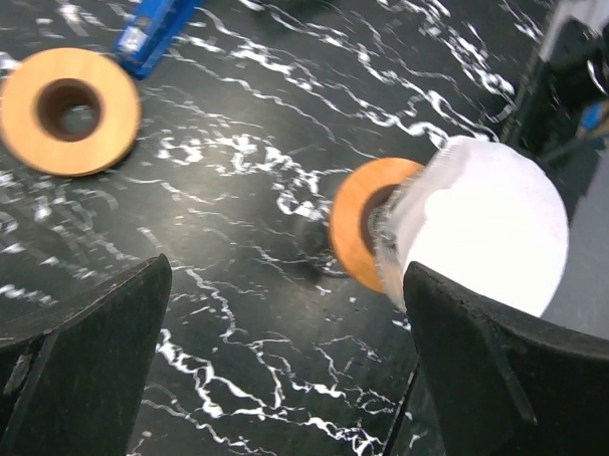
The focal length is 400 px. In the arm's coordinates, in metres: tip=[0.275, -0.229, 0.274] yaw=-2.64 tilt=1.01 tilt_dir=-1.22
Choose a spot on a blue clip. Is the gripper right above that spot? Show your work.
Blue clip: pixel (168, 6)
Going straight down, the gripper lands at: (229, 265)
Gap right in the picture: about -0.068 m
Gap up in the picture: about 0.245 m
Picture right, in the arm's axes = (cos(yaw), sin(yaw)) = (cos(-2.64), sin(-2.64)) = (-0.877, -0.481)
Picture up, in the arm's axes = (-sin(yaw), cos(yaw)) = (0.481, -0.877)
Move = gap right * picture right + gap up * picture up = -0.068 * (-0.877, -0.481) + 0.245 * (0.481, -0.877) = (0.177, -0.182) m
New position = tip + move = (0.275, -0.229) + (0.177, -0.182) = (0.452, -0.411) m
Distance to move = sqrt(0.177^2 + (-0.182)^2) = 0.254 m
Lined up (within 0.02 m)? 0.254 >= 0.02, so no
